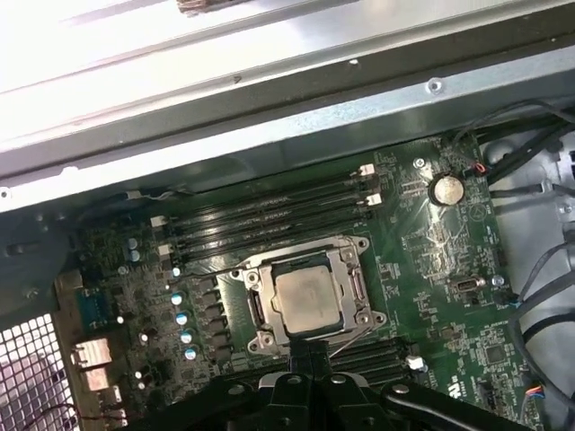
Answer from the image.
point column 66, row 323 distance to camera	0.239 meters
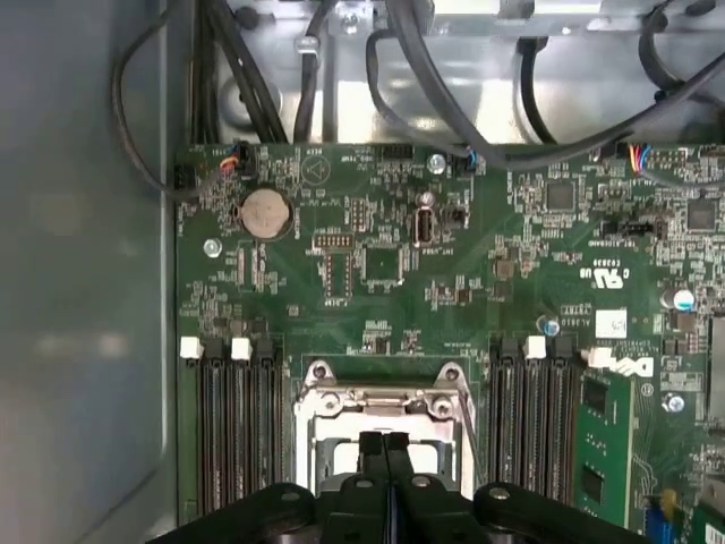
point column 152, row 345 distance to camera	0.179 meters
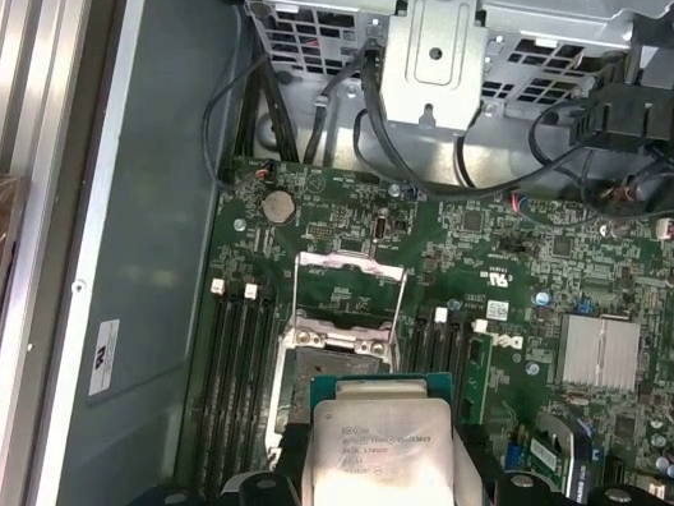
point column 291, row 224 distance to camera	0.324 meters
